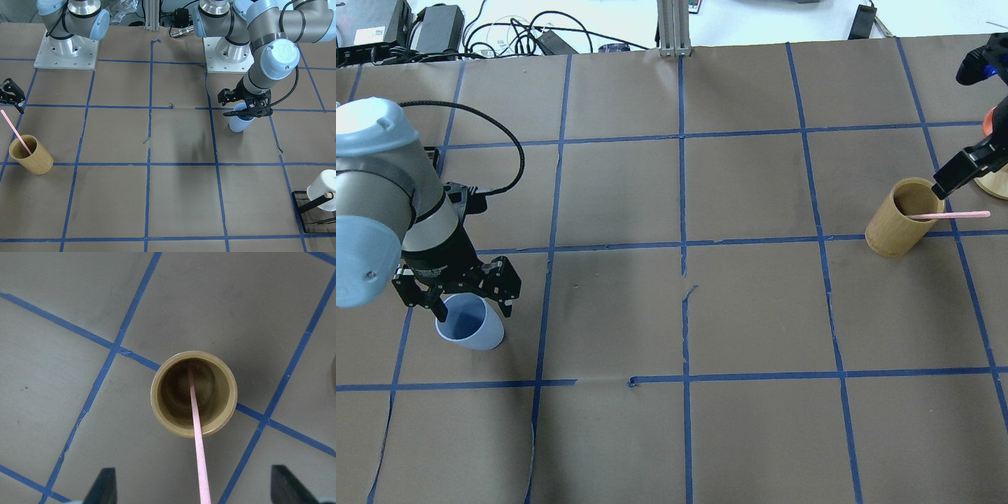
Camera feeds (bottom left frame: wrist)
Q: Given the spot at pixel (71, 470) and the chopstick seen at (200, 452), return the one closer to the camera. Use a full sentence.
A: Comparing the spot at pixel (71, 470) and the chopstick seen at (200, 452), the smaller distance from the camera belongs to the chopstick seen at (200, 452).
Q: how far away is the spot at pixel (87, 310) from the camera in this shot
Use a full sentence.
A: From where the picture was taken, the spot at pixel (87, 310) is about 36.9 cm away.
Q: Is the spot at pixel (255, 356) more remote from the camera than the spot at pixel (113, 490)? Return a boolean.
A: True
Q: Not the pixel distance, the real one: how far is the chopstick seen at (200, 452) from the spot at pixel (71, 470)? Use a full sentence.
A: The estimated distance from the spot at pixel (71, 470) to the chopstick seen at (200, 452) is 25.0 cm.
